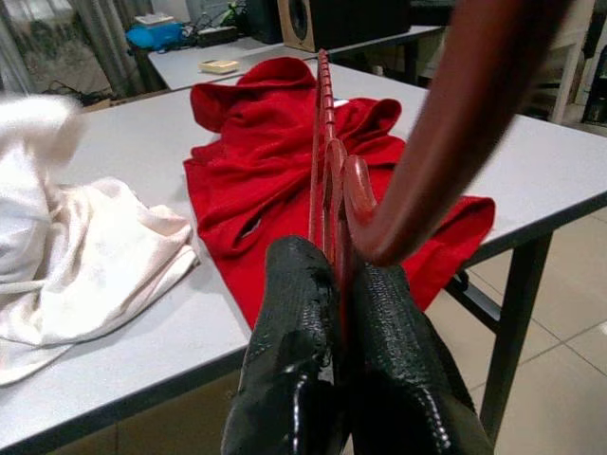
The image puts the surface at x=296, y=285 at a depth of 7 cm.
Between the surface at x=417, y=273 and the surface at x=203, y=266, the one lying at greater depth is the surface at x=203, y=266.
Depth-wise, of the surface at x=64, y=316 and the surface at x=360, y=312, the nearer is the surface at x=360, y=312.
Comparing how far the surface at x=562, y=211 and the surface at x=151, y=344 are from the camera, the nearer is the surface at x=151, y=344.
